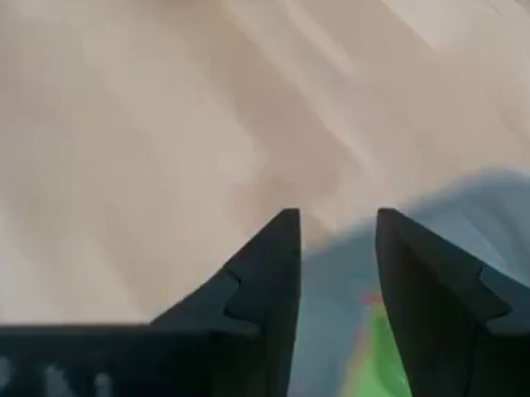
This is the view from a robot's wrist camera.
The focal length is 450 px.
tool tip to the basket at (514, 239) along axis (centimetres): 14.7
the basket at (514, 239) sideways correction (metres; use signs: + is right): 0.118
